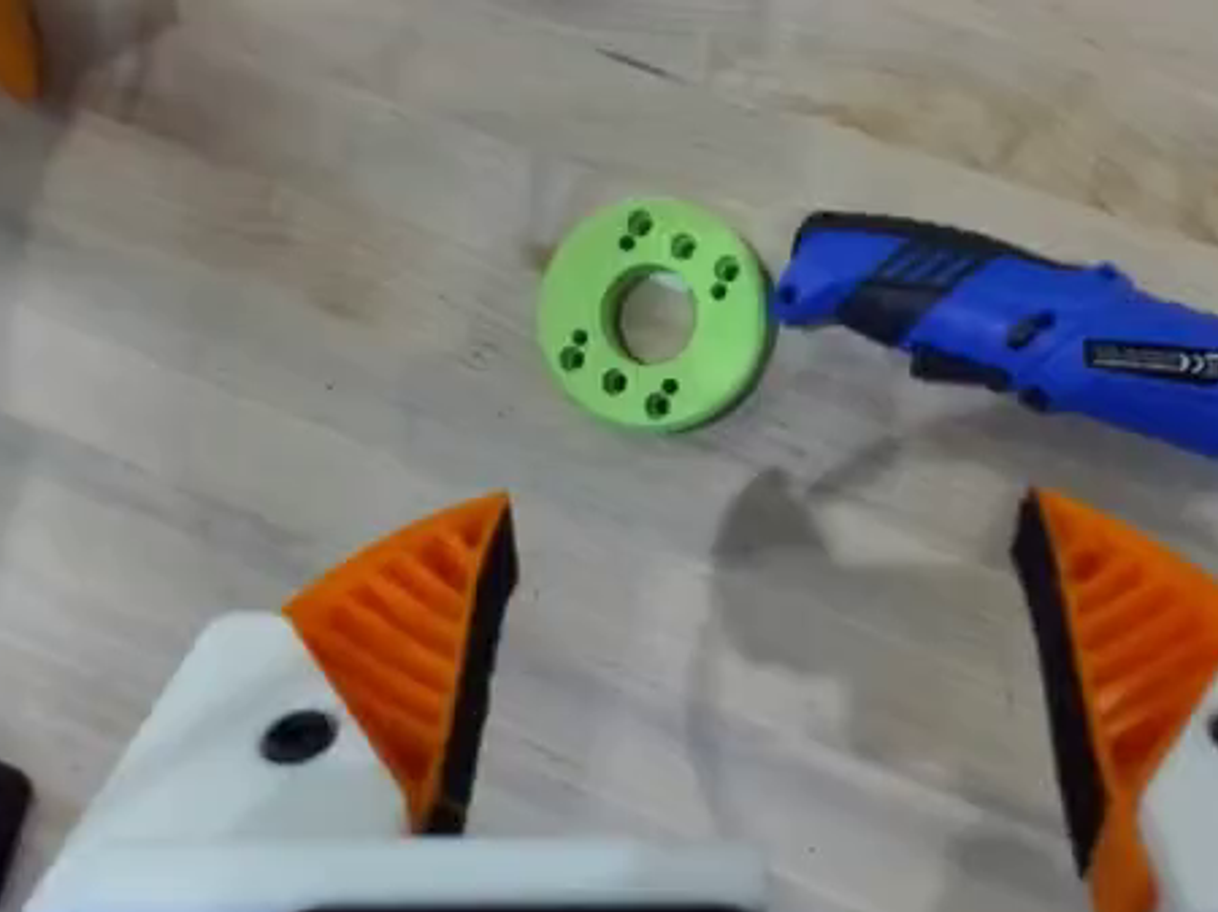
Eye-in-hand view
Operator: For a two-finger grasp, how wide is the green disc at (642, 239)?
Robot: Roughly 8.7 centimeters
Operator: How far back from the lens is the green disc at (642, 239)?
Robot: Roughly 37.3 centimeters
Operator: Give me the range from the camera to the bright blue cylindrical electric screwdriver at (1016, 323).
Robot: Roughly 33.2 centimeters
